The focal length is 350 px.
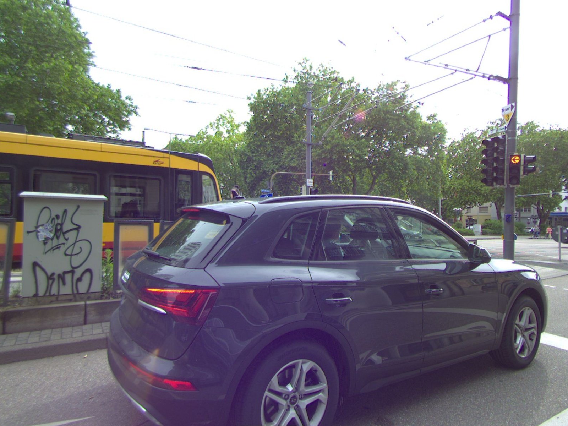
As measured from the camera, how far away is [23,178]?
8507 millimetres

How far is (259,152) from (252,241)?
159ft

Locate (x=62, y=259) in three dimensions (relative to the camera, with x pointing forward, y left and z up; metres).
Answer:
(4.03, 2.59, -0.53)

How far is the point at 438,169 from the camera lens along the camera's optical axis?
4449cm

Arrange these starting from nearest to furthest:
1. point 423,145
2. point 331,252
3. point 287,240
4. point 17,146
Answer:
point 287,240
point 331,252
point 17,146
point 423,145

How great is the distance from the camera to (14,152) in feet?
27.8

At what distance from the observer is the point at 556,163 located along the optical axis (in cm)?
5951

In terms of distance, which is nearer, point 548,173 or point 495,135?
point 495,135

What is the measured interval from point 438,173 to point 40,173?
143 ft

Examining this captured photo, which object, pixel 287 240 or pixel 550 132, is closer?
pixel 287 240

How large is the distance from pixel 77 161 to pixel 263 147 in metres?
47.0

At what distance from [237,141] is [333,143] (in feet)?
68.8

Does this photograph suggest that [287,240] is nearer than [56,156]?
Yes

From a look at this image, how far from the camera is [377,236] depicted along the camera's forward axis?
281cm

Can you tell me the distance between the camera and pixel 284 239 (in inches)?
101

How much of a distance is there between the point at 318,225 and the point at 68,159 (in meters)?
8.88

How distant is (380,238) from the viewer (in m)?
2.75

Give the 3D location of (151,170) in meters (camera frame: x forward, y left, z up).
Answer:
(10.17, 3.90, 1.20)

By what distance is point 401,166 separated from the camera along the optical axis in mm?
37310

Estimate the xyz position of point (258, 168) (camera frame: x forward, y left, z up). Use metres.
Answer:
(54.05, 3.89, 6.65)

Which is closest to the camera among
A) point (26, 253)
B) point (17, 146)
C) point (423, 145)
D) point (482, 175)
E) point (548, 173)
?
point (26, 253)

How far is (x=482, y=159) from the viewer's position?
10.3 meters

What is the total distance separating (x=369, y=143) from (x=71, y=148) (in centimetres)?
3158
